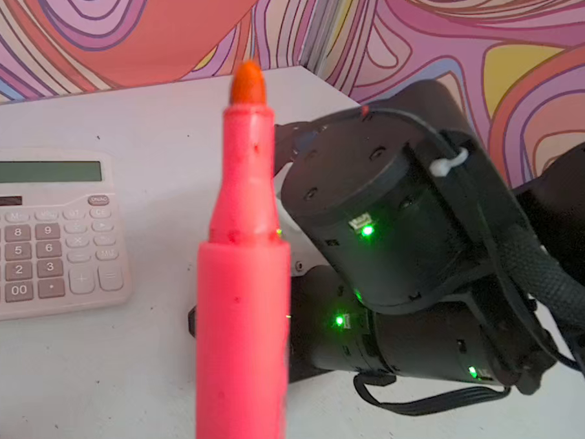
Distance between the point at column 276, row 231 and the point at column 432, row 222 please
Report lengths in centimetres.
It's about 10.6 cm.

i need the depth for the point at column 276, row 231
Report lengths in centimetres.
That's 6.8 cm.

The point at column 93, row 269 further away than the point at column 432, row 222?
yes

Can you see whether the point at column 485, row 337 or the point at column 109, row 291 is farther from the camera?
the point at column 109, row 291

